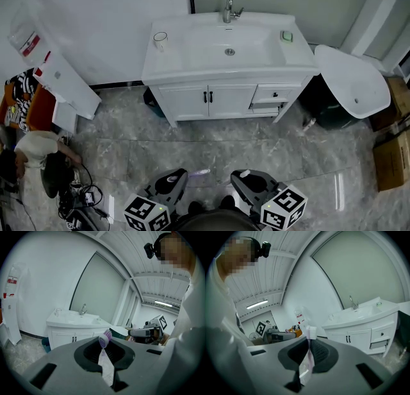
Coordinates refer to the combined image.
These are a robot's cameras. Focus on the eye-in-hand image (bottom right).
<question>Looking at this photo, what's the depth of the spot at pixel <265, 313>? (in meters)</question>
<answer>Around 3.240 m.</answer>
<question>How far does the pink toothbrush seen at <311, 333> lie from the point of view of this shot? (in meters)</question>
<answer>It's about 0.090 m away.</answer>
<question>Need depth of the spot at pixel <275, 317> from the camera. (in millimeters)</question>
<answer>About 3456 mm from the camera.</answer>
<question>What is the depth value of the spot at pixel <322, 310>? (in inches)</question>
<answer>The camera is 47.7 in from the spot at pixel <322, 310>.</answer>
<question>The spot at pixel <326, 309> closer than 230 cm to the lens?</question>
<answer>yes</answer>
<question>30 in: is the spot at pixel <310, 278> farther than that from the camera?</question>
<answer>yes</answer>
